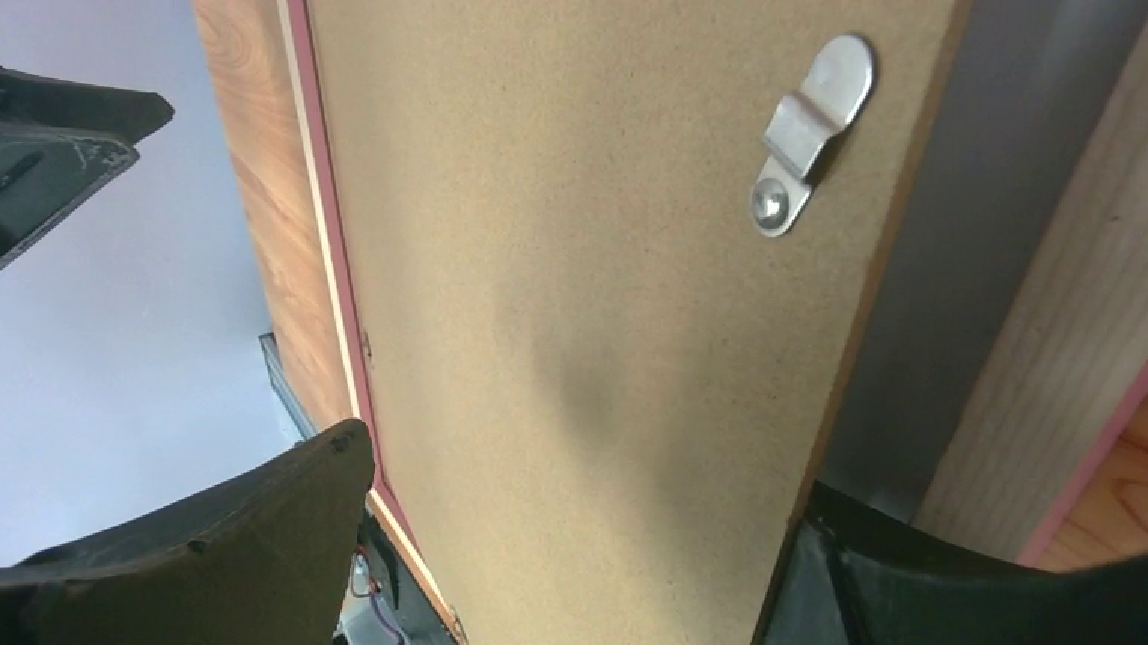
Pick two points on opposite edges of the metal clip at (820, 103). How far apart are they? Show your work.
True size ~ 2.7 cm
Endpoints: (753, 220), (859, 37)
Size in the image = sqrt((859 - 753)**2 + (220 - 37)**2) = 211 px
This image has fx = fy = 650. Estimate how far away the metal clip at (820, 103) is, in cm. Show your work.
Distance from the camera = focal length * true size / size in the image = 650 * 2.7 / 211 = 8.3 cm
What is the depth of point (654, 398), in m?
0.13
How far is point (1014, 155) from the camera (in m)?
0.09
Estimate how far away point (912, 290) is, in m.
0.11
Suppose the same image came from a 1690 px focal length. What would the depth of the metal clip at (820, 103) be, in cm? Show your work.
Distance from the camera = focal length * true size / size in the image = 1690 * 2.7 / 211 = 21.6 cm
